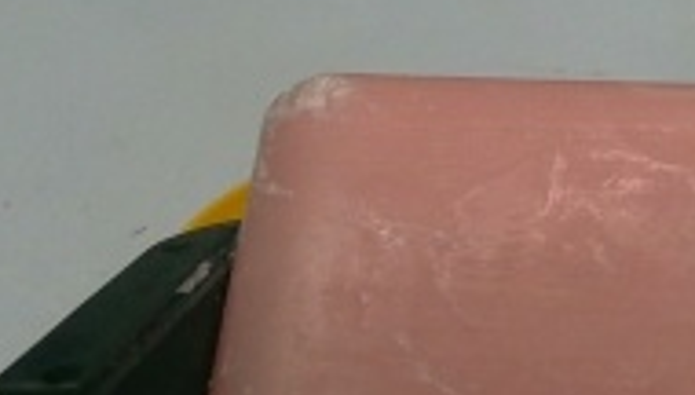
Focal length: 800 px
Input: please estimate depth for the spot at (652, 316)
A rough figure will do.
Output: Roughly 0.07 m.
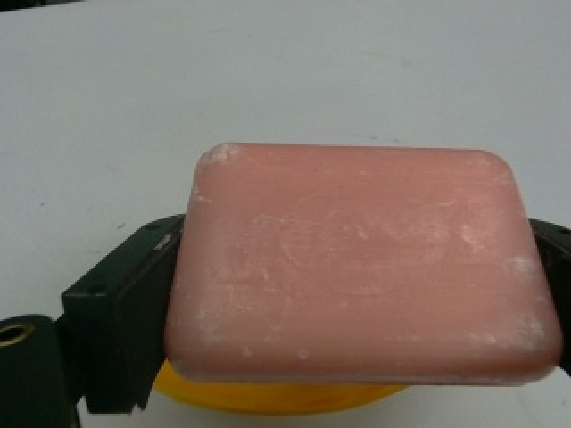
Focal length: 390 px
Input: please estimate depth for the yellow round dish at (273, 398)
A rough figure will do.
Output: Roughly 0.12 m.
